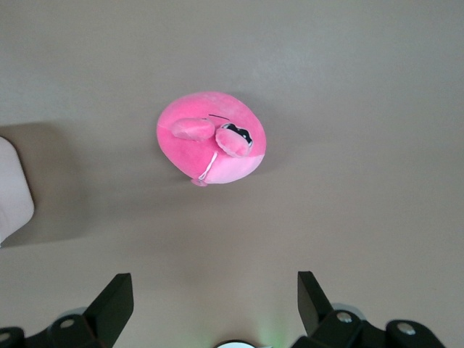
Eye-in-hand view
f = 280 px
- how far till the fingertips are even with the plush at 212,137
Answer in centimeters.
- Roughly 25.9 centimeters
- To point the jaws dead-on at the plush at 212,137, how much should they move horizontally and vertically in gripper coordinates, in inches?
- 0.7 inches to the left and 3.4 inches up
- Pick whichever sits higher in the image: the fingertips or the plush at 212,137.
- The plush at 212,137
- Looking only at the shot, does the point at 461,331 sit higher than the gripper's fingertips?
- No
